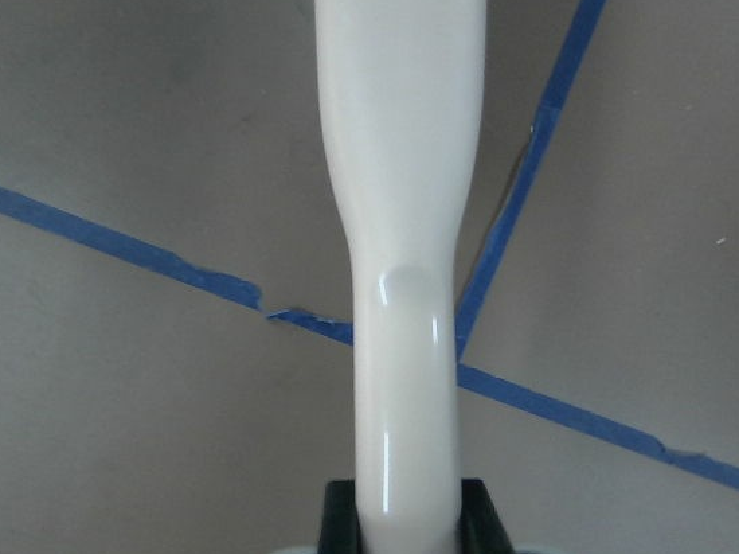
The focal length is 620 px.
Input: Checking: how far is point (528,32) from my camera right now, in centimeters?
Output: Somewhere near 26.4 centimetres.
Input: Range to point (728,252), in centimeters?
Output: I'd estimate 28.5 centimetres.
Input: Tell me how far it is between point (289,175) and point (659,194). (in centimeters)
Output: Around 16.2 centimetres, point to point.
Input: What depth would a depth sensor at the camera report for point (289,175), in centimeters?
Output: Around 26.4 centimetres.
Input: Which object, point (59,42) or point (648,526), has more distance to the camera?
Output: Point (648,526), it's more distant.
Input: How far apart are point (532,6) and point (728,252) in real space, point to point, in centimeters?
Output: approx 14.0 centimetres
